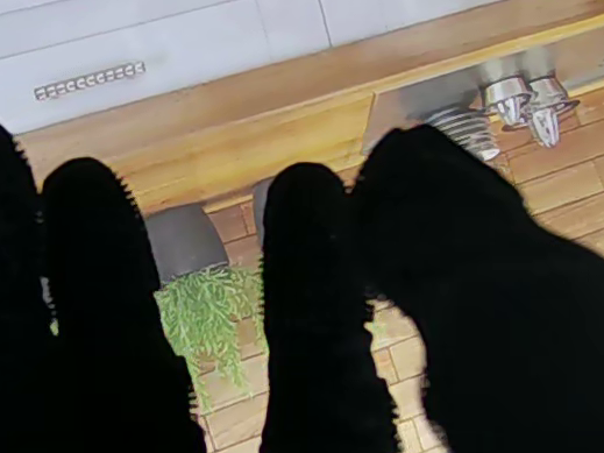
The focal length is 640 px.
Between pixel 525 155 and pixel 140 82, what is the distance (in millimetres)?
322

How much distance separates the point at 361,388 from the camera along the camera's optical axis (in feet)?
0.409

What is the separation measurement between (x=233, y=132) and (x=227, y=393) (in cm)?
18.7

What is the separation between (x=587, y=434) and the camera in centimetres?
5.9

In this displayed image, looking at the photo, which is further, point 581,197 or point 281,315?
point 581,197

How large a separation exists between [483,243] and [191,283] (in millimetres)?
383

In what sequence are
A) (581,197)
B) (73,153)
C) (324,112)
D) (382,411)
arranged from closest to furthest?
(382,411) < (73,153) < (324,112) < (581,197)

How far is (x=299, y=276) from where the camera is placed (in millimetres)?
128

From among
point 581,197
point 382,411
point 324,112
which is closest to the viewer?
point 382,411

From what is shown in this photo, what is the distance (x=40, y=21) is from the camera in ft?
1.312

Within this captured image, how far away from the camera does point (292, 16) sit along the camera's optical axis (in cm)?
48.9

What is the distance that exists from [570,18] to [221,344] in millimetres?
404

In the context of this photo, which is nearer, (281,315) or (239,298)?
(281,315)

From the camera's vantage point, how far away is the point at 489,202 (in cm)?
8.6

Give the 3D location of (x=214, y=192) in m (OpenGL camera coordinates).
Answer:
(-0.064, 0.024, -0.460)

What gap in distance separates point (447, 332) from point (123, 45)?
40.7 centimetres

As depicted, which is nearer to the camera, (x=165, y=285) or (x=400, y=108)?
(x=165, y=285)

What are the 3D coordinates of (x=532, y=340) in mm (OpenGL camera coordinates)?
(21, -11, -66)

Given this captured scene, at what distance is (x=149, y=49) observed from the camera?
0.438m

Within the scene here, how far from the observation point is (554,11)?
0.594m

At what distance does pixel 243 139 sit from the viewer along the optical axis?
46.9 cm

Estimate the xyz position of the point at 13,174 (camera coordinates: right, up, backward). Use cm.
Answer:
(-4.6, 0.9, -9.4)

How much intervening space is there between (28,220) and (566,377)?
7.4 cm
